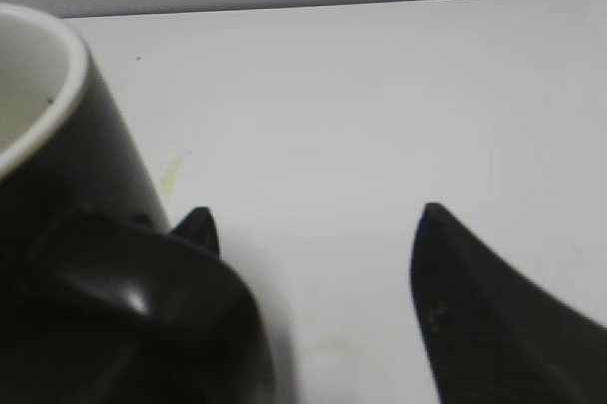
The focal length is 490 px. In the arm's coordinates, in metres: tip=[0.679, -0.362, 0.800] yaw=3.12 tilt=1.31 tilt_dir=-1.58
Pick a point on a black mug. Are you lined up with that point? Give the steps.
Black mug: at (105, 289)
Where the gripper would land if lowered straight down: (320, 316)
Error right in the image: about -0.026 m
Error up in the image: about -0.040 m, after correcting for the viewing angle (in raw pixels, the point is above the landing spot)
Image right, in the arm's axes = (cos(yaw), sin(yaw)) = (cos(3.12), sin(3.12)) = (-1.000, 0.022)
Image up, in the arm's axes = (-sin(yaw), cos(yaw)) = (-0.022, -1.000)
Move = error right * image right + error up * image up = -0.026 * (-1.000, 0.022) + (-0.040) * (-0.022, -1.000) = (0.027, 0.039) m
Target = tip + move = (0.679, -0.362) + (0.027, 0.039) = (0.706, -0.323) m
Length of the move = sqrt(0.027^2 + 0.039^2) = 0.047 m
Lined up (within 0.02 m)? 0.047 >= 0.02, so no
